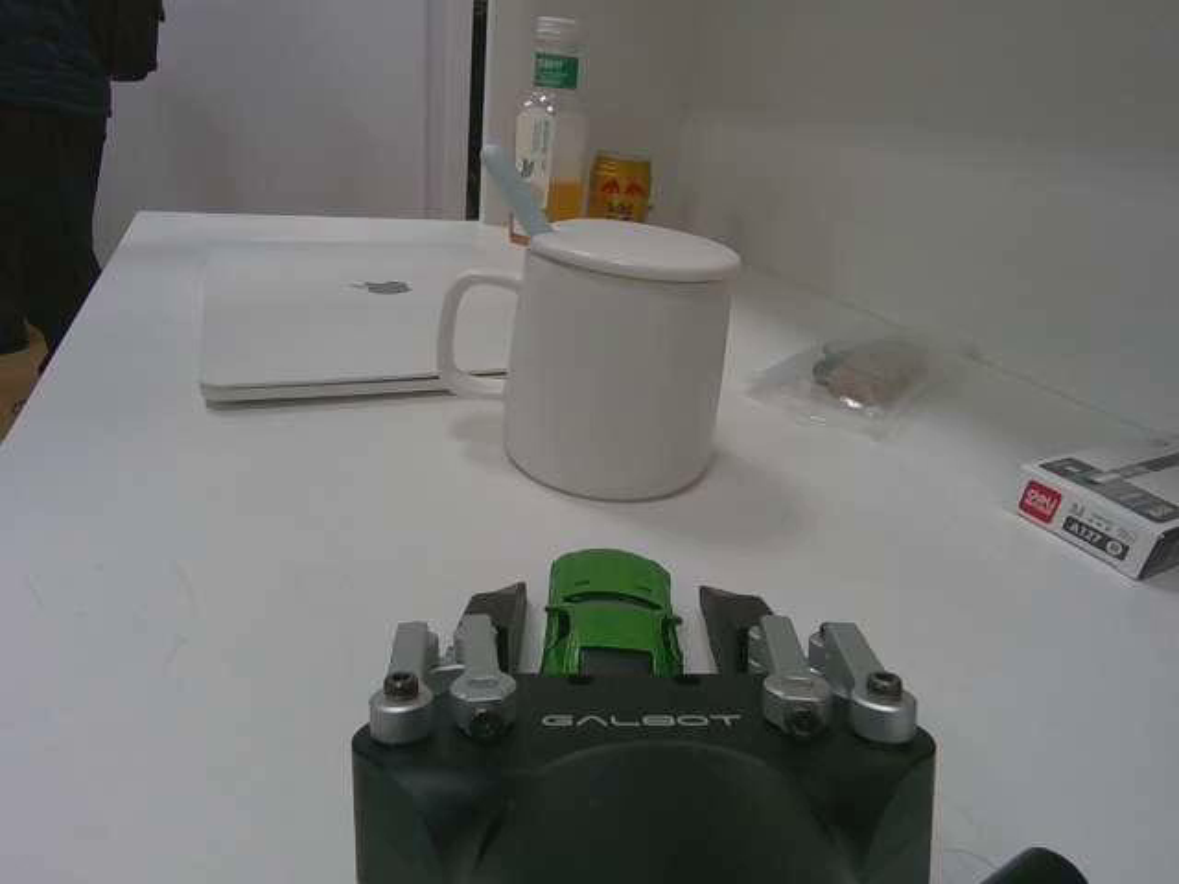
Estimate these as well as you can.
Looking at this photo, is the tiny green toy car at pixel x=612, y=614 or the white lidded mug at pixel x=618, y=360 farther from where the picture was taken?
That would be the white lidded mug.

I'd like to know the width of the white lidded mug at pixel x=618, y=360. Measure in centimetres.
That'd be about 11.6 cm.

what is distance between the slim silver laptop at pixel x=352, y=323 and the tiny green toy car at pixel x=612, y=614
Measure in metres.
Just about 0.293 m.

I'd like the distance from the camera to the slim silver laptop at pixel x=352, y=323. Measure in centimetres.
It's 42.1 cm away.

